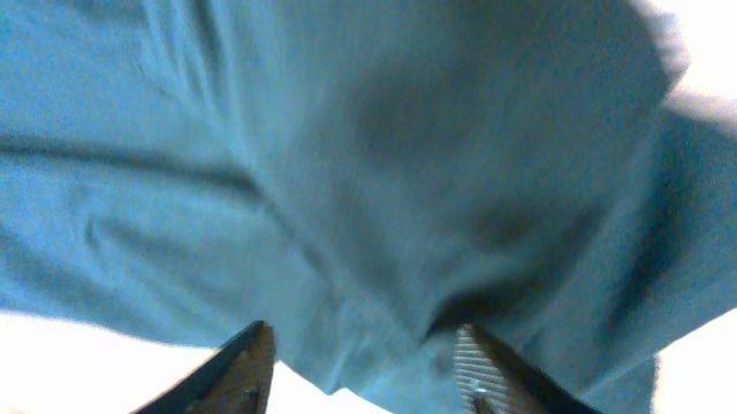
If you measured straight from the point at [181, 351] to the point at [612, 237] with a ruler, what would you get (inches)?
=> Somewhere around 10.9 inches.
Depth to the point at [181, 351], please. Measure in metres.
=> Approximately 0.268 metres.
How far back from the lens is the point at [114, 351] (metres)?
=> The point at [114, 351] sits about 0.287 metres away.
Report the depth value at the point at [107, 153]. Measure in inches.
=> It's 7.6 inches away.
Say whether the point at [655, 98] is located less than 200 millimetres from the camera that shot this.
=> Yes.
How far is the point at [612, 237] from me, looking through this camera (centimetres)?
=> Its depth is about 15.6 centimetres.
